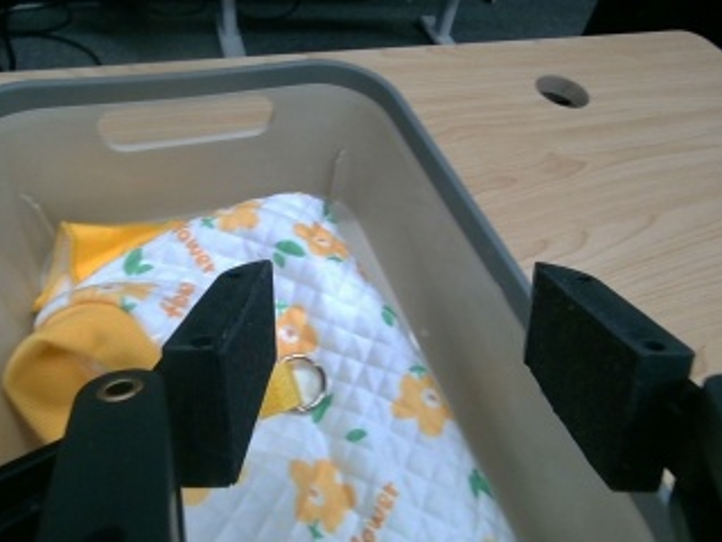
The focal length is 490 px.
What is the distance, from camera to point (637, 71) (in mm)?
475

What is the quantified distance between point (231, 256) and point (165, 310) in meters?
0.046

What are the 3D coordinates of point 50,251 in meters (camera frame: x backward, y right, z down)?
(-0.240, -0.155, -0.010)

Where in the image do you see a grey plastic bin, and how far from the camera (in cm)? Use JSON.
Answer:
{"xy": [441, 184], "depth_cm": 21.0}

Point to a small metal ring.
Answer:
(307, 380)

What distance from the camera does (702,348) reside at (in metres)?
0.285

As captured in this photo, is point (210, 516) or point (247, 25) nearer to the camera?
point (210, 516)

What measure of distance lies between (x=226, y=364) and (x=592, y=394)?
58mm

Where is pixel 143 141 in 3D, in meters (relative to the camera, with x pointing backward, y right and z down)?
(-0.237, -0.107, -0.064)

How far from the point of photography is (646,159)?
1.276 feet

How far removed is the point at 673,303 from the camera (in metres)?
0.303

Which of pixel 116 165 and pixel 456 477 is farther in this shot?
pixel 116 165

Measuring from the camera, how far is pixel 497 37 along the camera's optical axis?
1795 millimetres

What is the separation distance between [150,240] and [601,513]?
205mm

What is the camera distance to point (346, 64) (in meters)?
0.244

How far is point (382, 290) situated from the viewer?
26.9cm

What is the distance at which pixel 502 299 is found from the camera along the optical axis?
18.7cm

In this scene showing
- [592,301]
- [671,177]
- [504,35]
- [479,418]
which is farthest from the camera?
[504,35]

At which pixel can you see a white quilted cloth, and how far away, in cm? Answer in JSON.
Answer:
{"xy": [373, 385], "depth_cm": 20.4}

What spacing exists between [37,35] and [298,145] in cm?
153.2
